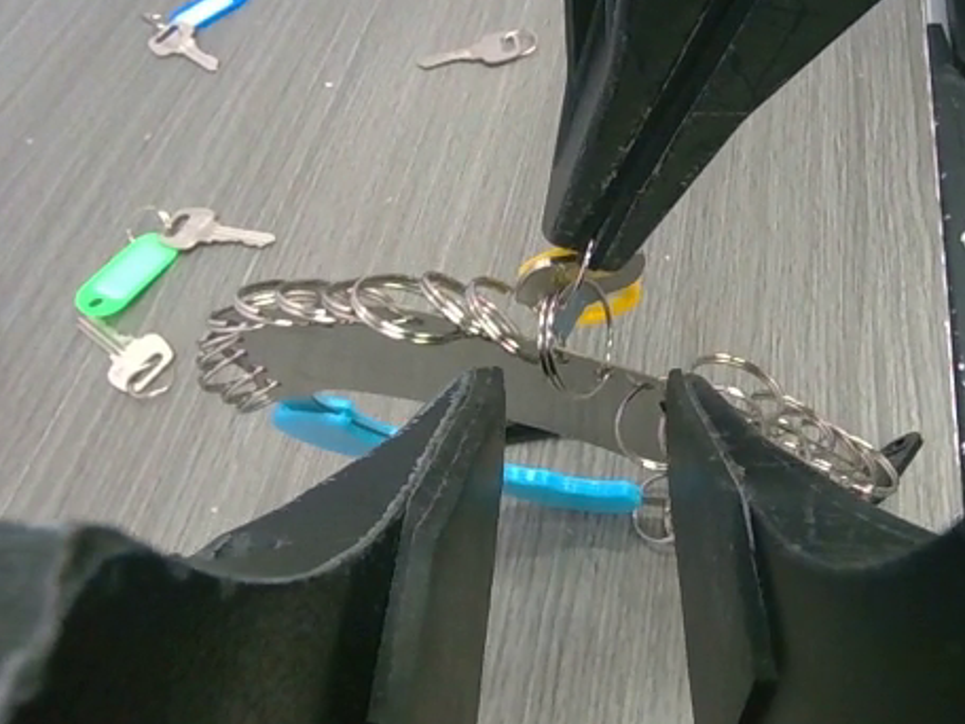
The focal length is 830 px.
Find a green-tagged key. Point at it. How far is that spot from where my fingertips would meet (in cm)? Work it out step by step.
Where the fingertips would meet: pixel (584, 388), depth ≈ 14.9 cm
Green-tagged key: pixel (147, 259), depth ≈ 35.2 cm
Ahead = object depth - fingertip depth = 35.2 - 14.9 = 20.3 cm
Right of the fingertips ≈ -19.1 cm
Down from the fingertips ≈ -3.0 cm
Straight-line distance = sqrt(ahead^2 + right^2 + down^2) = sqrt(20.3^2 + (-19.1)^2 + (-3.0)^2) = 28.0 cm
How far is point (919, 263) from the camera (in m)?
0.320
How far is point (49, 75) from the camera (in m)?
0.442
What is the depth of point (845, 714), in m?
0.055
